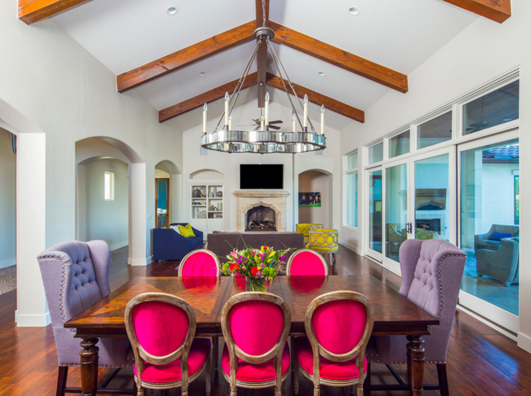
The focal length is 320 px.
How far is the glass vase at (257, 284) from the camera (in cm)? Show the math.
Endpoints: (245, 283), (267, 287)
Physical size: about 15.6 cm
Size in the image = sqrt((267 - 245)^2 + (287 - 283)^2) = 22 px
Depth = focal length * physical size / size in the image = 320 * 15.6 / 22 = 226.9 cm
